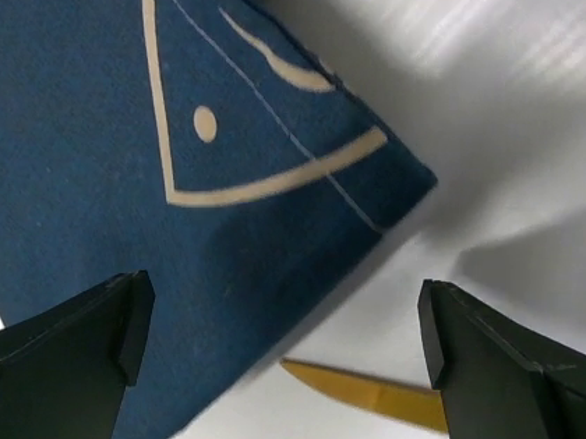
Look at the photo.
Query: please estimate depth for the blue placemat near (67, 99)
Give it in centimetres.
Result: 20.1 cm.
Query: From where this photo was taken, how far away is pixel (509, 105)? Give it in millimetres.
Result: 137 mm.
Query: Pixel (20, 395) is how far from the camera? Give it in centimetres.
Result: 9.0 cm.
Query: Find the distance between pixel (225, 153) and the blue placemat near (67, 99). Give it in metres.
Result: 0.075 m.
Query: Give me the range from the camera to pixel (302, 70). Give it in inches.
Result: 5.4 in.
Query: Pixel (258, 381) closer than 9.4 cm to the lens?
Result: No.
